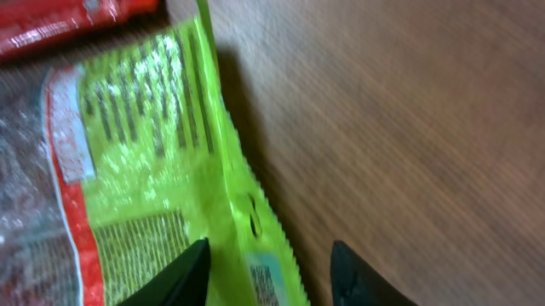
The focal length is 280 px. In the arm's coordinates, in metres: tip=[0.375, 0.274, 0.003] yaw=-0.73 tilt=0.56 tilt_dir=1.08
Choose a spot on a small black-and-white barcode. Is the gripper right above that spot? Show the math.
Small black-and-white barcode: pixel (260, 271)
Where the gripper would land: (270, 250)
Gap right in the image ≈ -0.005 m
Gap up in the image ≈ -0.008 m
Image right, in the arm's axes = (cos(yaw), sin(yaw)) = (cos(-0.73), sin(-0.73)) = (0.745, -0.667)
Image up, in the arm's axes = (-sin(yaw), cos(yaw)) = (0.667, 0.745)
Move = gap right * image right + gap up * image up = -0.005 * (0.745, -0.667) + (-0.008) * (0.667, 0.745) = (-0.009, -0.003) m
Goal = tip + move = (0.375, 0.274) + (-0.009, -0.003) = (0.366, 0.271) m
Length of the move = sqrt((-0.009)^2 + (-0.003)^2) = 0.009 m
Lined up (within 0.02 m)? 0.009 < 0.02, so yes
